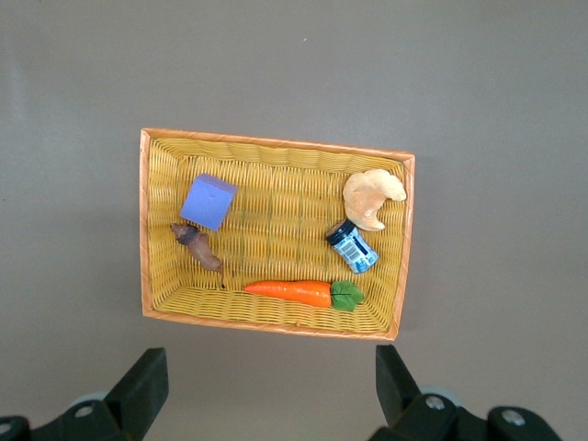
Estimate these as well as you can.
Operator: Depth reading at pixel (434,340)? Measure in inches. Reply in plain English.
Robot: It's about 23.8 in away.
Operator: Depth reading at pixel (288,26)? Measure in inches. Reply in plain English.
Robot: It's about 21.3 in away.
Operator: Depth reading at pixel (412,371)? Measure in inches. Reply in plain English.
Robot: It's about 24.1 in away.
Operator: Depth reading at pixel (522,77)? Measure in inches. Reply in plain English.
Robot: It's about 21.5 in away.
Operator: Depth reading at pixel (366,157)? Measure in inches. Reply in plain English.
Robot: It's about 20.1 in away.
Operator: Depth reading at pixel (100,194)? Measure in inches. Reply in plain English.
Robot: It's about 22.7 in away.
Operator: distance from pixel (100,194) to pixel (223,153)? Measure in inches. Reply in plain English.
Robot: I get 8.7 in.
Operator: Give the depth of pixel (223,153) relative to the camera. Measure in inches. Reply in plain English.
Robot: Approximately 21.2 in.
